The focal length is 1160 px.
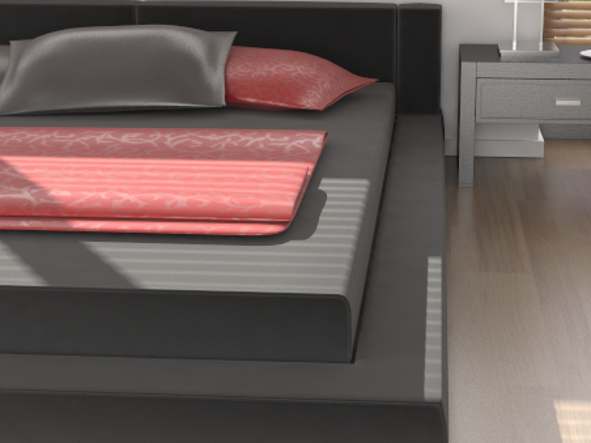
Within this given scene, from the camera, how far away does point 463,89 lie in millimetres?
3751

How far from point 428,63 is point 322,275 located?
2.01 meters

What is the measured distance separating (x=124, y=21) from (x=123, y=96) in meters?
0.70

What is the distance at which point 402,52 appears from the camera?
3999 millimetres

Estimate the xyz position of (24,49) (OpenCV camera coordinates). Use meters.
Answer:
(-0.85, -0.55, 3.68)

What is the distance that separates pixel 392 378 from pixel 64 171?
3.41 ft

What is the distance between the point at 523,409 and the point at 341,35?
2.02m

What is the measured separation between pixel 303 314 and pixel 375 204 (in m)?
0.79

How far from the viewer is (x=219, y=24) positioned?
4.05 meters

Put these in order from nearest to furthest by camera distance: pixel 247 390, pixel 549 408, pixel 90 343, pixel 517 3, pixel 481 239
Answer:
pixel 247 390, pixel 90 343, pixel 549 408, pixel 481 239, pixel 517 3

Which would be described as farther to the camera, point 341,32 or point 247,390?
point 341,32

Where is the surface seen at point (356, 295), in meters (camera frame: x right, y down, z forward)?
(0.11, 0.14, 2.15)

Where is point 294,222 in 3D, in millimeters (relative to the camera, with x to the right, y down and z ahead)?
(0, 2, 2447)

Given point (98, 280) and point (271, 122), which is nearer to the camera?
point (98, 280)

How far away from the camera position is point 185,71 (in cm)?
351

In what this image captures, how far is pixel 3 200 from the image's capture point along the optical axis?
2470 millimetres

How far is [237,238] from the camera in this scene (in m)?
2.35

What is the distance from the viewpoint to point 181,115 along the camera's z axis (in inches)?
138

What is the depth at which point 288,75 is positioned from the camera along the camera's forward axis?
3.55m

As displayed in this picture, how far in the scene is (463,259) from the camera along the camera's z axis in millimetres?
3149

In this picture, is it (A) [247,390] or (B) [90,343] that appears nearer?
(A) [247,390]

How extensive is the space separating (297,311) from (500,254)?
1269 millimetres

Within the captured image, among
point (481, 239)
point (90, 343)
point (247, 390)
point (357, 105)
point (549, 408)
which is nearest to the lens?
point (247, 390)
